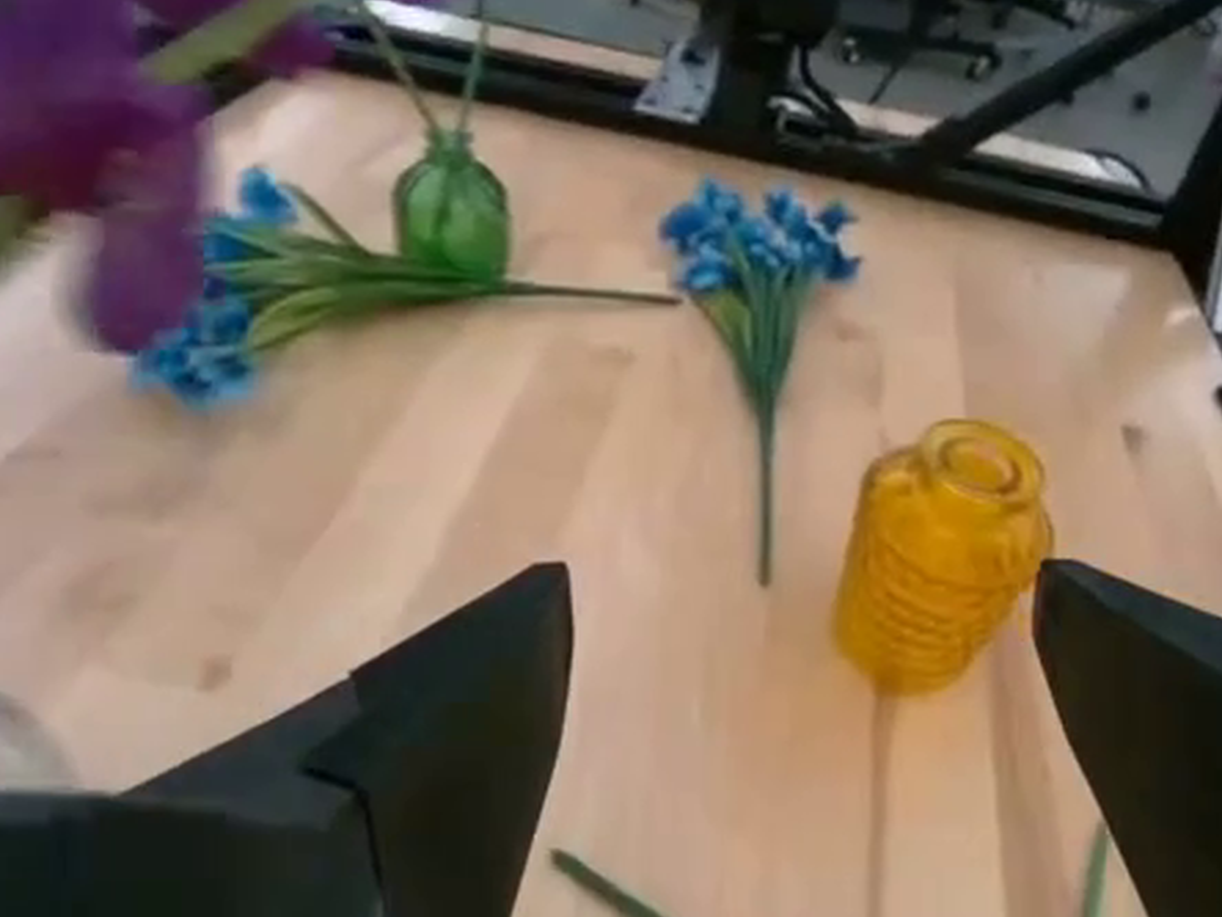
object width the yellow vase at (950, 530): 6.7 cm.
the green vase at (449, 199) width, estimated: 6.0 cm.
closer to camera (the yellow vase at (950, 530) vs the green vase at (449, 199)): The yellow vase.
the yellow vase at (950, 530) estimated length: 10.9 cm.
